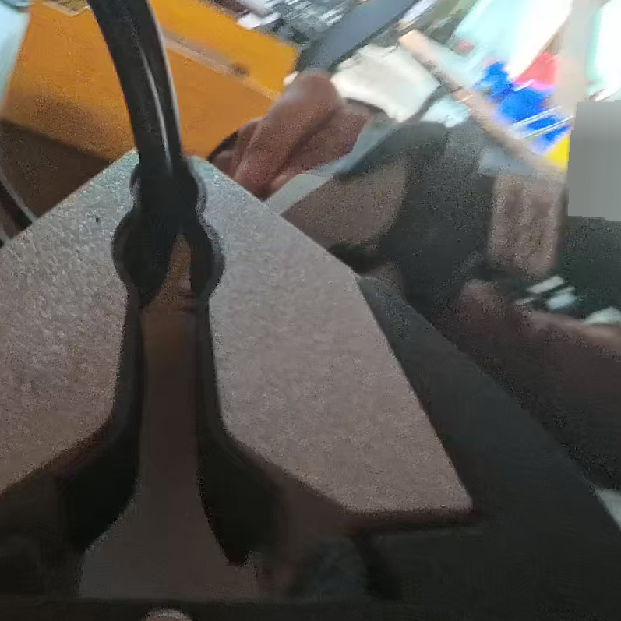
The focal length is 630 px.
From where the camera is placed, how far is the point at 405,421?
0.264ft

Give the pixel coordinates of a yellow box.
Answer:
[112,82]

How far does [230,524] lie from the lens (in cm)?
8.0

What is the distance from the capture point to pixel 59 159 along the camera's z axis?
39.4 centimetres

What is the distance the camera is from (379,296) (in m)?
0.097

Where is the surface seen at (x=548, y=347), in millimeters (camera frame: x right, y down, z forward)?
(151, 18, 477)

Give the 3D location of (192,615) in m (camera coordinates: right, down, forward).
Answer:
(-0.011, 0.025, 0.056)

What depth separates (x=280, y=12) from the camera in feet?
6.476

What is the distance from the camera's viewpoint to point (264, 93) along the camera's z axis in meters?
0.429

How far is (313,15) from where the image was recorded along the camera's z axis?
87.69 inches

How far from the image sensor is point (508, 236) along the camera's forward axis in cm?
28.6
